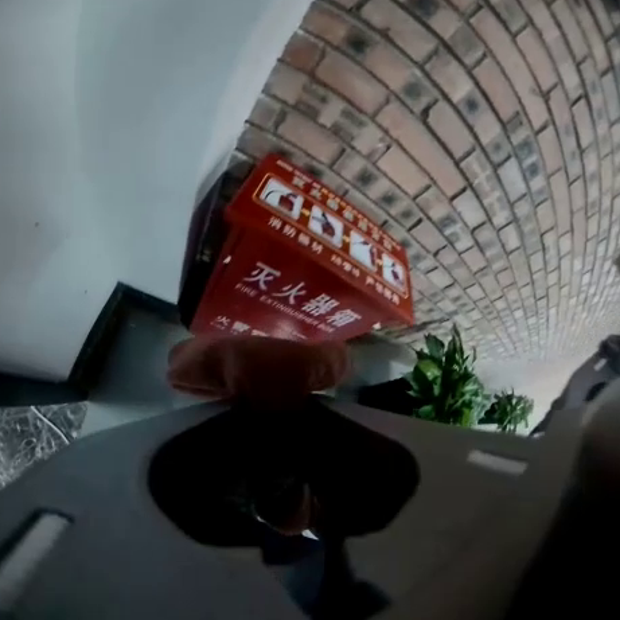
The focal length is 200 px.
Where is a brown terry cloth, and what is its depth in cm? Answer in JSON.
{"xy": [252, 367], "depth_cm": 8.8}
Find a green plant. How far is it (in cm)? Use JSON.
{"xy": [452, 397], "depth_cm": 55.4}
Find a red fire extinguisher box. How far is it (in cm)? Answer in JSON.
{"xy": [305, 268], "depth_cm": 29.0}
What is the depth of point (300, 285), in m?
0.336
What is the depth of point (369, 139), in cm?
28.8
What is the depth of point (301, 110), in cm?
26.8
